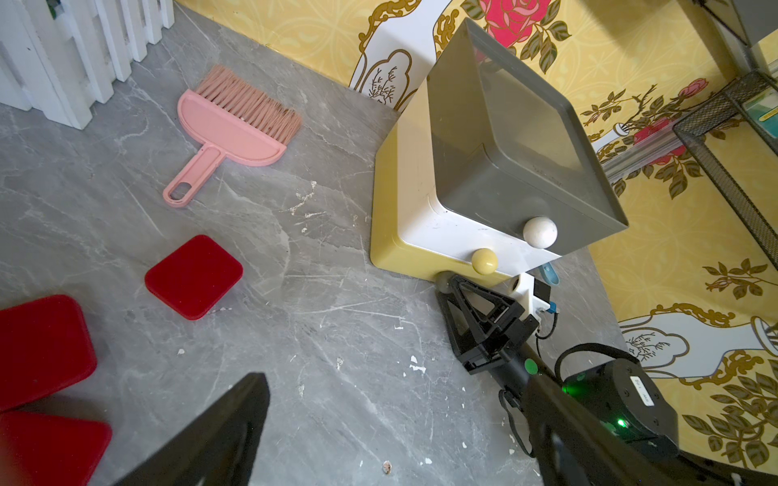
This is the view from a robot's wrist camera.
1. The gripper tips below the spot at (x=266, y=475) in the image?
No
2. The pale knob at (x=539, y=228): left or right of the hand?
Right
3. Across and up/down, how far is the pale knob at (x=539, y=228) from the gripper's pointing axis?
Right: 14 cm, down: 2 cm
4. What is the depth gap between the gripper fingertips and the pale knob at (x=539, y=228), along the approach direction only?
~17 cm
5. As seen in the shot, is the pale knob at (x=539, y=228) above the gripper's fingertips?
Yes
